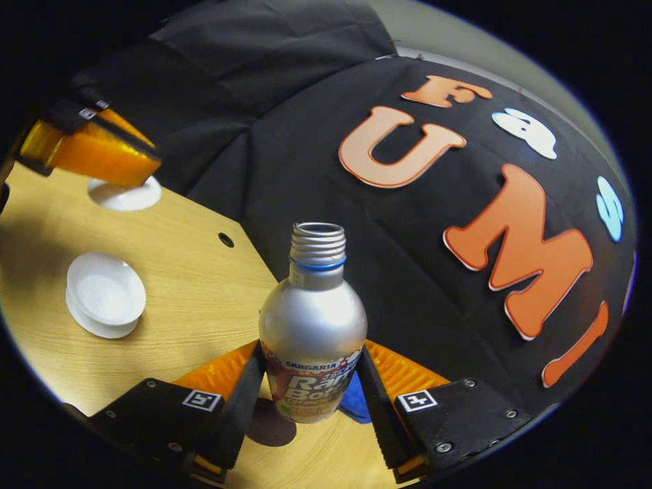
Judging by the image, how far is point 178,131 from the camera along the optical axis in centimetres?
53.1

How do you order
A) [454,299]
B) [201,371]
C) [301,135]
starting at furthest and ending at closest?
[301,135], [454,299], [201,371]

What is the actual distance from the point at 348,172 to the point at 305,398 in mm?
532

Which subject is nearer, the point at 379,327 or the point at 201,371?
the point at 201,371

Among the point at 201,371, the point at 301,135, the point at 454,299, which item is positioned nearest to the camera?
the point at 201,371

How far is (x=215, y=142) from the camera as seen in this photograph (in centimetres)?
58.5

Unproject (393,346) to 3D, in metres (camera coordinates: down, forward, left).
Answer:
(0.248, 0.381, -0.156)

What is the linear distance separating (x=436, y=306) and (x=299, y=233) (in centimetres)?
39.8

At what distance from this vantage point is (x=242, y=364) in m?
0.092

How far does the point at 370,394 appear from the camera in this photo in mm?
80

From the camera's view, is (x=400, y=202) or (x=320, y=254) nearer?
(x=320, y=254)

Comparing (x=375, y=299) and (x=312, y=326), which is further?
(x=375, y=299)

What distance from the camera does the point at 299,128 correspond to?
52.4cm

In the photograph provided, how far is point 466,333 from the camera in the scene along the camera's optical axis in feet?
1.025

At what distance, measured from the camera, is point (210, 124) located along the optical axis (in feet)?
1.786

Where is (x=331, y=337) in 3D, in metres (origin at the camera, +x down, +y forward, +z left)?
(0.049, 0.087, -0.004)

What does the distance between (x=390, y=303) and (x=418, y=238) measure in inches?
6.63

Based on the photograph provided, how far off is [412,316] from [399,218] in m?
0.244

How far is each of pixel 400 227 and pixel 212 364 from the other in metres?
0.439

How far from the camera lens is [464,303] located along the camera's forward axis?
336 mm

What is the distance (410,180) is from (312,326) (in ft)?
1.493

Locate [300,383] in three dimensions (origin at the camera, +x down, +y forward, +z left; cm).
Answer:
(8.9, 9.0, 1.2)

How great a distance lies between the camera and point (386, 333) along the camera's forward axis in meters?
0.397
